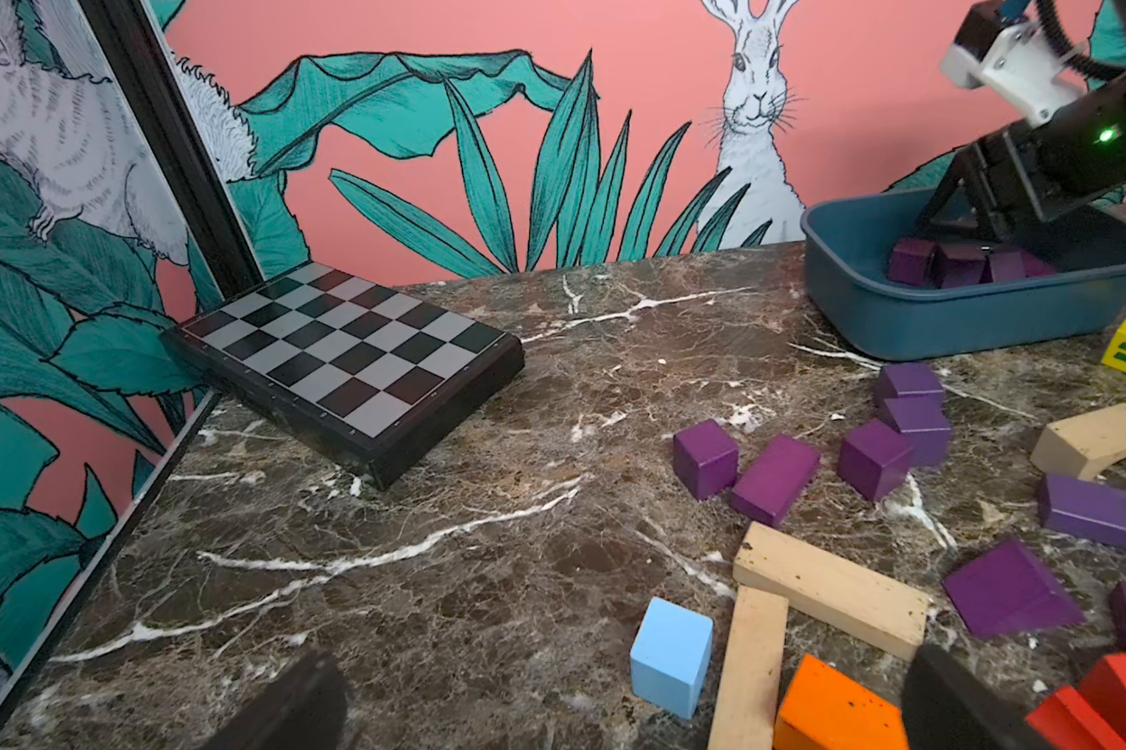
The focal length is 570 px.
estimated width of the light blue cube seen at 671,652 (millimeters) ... 32
